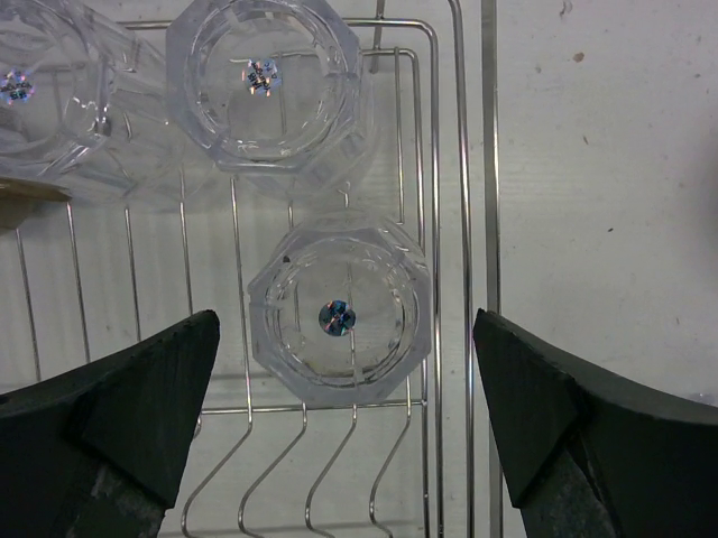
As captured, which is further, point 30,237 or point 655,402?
point 30,237

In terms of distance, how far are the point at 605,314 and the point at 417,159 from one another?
0.498ft

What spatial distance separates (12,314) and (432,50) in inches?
11.85

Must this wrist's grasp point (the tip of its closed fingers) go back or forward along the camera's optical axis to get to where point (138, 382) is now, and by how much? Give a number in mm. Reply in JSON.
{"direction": "back", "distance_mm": 50}

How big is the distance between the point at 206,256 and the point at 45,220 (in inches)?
3.93

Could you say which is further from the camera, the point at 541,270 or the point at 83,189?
the point at 541,270

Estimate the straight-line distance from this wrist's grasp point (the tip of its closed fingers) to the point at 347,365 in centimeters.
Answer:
1.2

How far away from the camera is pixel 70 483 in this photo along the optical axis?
0.07 metres

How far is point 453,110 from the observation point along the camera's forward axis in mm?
255

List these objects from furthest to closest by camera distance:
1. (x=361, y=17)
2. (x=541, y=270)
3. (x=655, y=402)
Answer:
(x=541, y=270) > (x=361, y=17) > (x=655, y=402)

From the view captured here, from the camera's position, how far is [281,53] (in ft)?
0.47

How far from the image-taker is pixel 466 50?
25.0cm

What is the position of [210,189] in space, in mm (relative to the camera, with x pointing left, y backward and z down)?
(93, -260, -49)

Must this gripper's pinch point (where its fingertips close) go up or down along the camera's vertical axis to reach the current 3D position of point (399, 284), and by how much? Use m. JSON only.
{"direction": "up", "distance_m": 0.020}

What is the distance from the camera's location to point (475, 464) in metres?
0.28

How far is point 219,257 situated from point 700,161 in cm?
29.6

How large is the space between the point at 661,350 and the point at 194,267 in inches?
11.72

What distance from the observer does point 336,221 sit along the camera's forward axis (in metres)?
0.15

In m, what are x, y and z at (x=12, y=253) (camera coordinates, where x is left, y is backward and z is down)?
(0.216, -0.264, -0.011)

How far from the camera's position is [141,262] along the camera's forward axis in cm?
26.6

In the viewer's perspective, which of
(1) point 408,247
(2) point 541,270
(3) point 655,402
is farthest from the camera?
(2) point 541,270

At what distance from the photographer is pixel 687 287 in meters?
0.27

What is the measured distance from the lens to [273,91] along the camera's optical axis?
145mm

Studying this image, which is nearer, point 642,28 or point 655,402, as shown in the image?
point 655,402

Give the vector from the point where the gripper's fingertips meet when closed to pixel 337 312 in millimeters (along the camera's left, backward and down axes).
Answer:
(2, -5, -10)

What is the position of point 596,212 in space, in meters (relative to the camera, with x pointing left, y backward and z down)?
(-0.140, -0.263, -0.036)

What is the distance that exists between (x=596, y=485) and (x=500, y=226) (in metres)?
0.20
